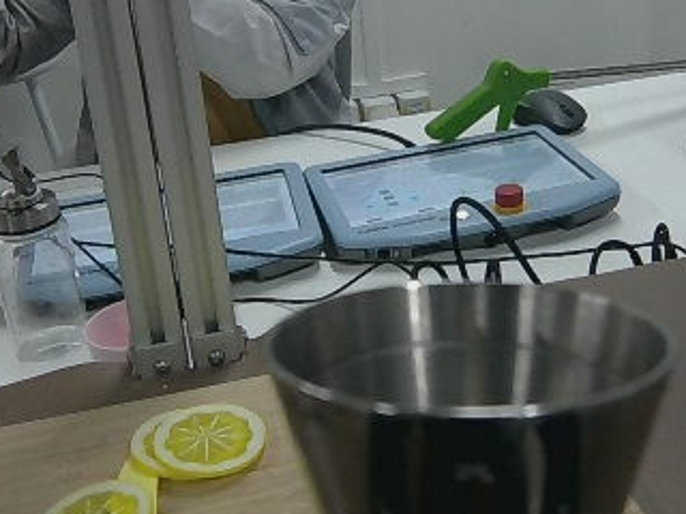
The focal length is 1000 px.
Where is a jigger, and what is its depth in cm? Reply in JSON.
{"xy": [470, 420], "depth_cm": 12.5}
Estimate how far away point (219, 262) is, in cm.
59.2
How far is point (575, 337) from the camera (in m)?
0.164
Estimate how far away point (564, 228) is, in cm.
98.6
